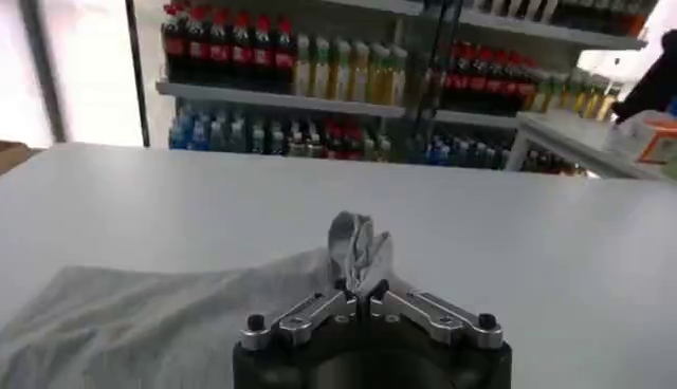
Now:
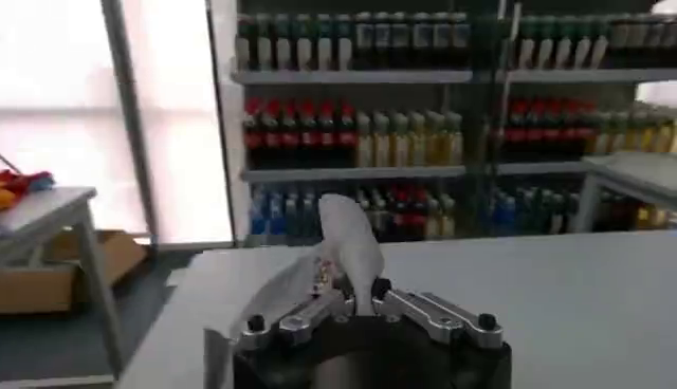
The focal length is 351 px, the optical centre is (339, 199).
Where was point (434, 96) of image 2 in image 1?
[385, 32]
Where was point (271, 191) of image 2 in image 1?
[197, 113]
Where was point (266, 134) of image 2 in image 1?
[189, 42]
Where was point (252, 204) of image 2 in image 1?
[174, 124]
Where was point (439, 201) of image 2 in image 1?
[375, 142]
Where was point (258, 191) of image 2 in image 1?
[183, 112]
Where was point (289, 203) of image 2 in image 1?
[214, 125]
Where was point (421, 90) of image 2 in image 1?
[373, 22]
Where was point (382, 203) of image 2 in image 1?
[316, 137]
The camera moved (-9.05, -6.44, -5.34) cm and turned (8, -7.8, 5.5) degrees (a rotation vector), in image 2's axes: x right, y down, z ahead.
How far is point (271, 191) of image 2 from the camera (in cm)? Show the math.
In image 1: (197, 113)
Lens distortion: small
Corrected for the turn = (197, 113) rotated by (-8, 7.8, -5.5) degrees = (248, 177)
Parallax in x = 248 − 271 = -23 px
Pixels from centre = 248 − 339 = -91 px
Depth = (focal length × move right − pixels from centre × move ahead) / parallax = (351 × (-9.05) − (-91) × (-5.34)) / (-23) = (-3176.55 − 485.94) / (-23) = -3662.49 / (-23) = 159.2 cm
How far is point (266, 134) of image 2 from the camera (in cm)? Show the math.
In image 1: (189, 42)
Lens distortion: small
Corrected for the turn = (189, 42) rotated by (-8, 7.8, -5.5) degrees = (238, 115)
Parallax in x = 238 − 266 = -28 px
Pixels from centre = 238 − 339 = -101 px
Depth = (focal length × move right − pixels from centre × move ahead) / parallax = (351 × (-9.05) − (-101) × (-5.34)) / (-28) = (-3176.55 − 539.34) / (-28) = -3715.89 / (-28) = 132.7 cm
